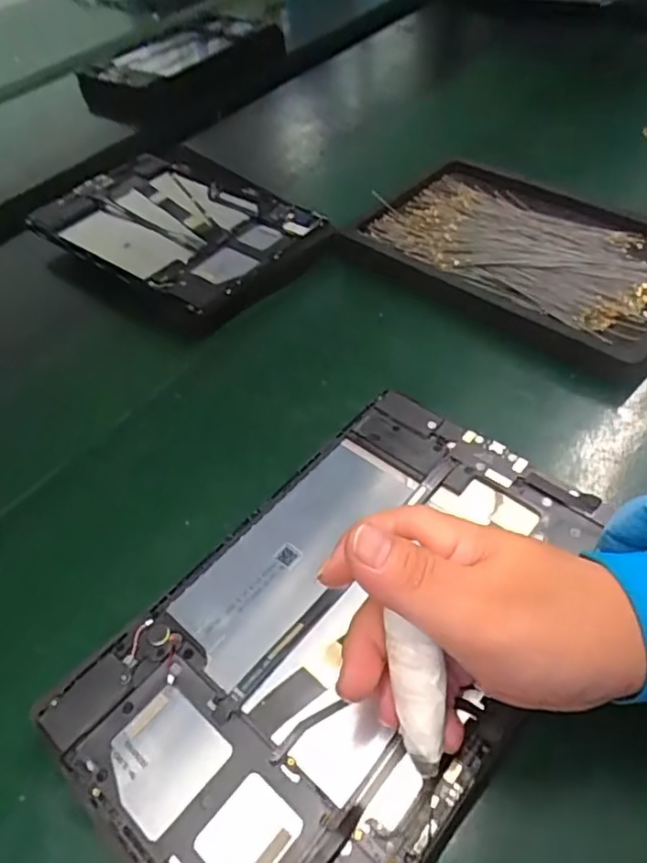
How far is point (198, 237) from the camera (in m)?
0.527
